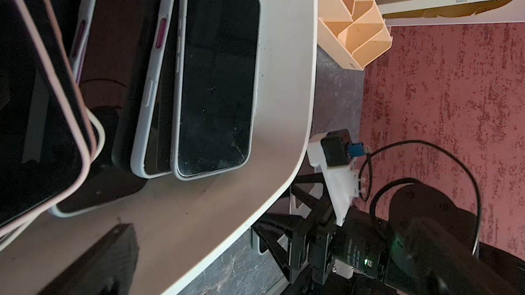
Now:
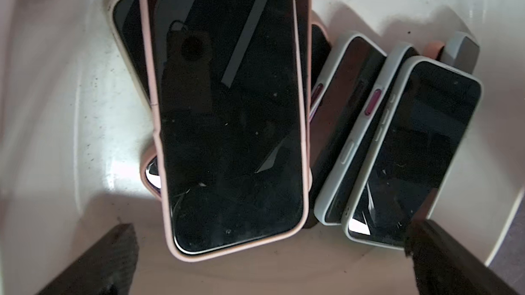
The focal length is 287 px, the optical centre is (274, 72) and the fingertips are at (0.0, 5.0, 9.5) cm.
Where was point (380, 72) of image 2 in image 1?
[161, 1]
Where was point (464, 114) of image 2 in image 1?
[252, 26]
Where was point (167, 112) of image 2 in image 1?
out of view
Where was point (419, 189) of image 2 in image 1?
[235, 106]
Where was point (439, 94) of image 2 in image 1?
[224, 12]
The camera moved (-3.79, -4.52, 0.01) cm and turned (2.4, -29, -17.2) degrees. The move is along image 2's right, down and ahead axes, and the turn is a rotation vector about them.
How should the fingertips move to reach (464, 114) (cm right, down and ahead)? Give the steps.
Same point in image 1: (252, 26)
Lens distortion: small, but non-square pixels can throw off triangulation
Depth ≈ 23.2 cm
Right of the camera ≈ 15.4 cm
Down from the camera ≈ 3.2 cm
Offset = (right, down, depth) − fingertips = (15.4, 3.2, 23.2) − (0.0, 5.0, 9.5) = (15.4, -1.8, 13.7) cm
Between the fingers? no
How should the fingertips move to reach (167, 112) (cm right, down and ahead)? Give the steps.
Same point in image 1: out of view, so can't triangulate
Depth ≈ 13.5 cm
Right of the camera = (x − centre x) × depth / focal length = (167 − 274) × 13.5 / 287 = -5.0 cm
Down from the camera = (y − centre y) × depth / focal length = (112 − 72) × 13.5 / 287 = 1.9 cm
Offset = (right, down, depth) − fingertips = (-5.0, 1.9, 13.5) − (0.0, 5.0, 9.5) = (-5.0, -3.1, 4.0) cm
Between the fingers? no
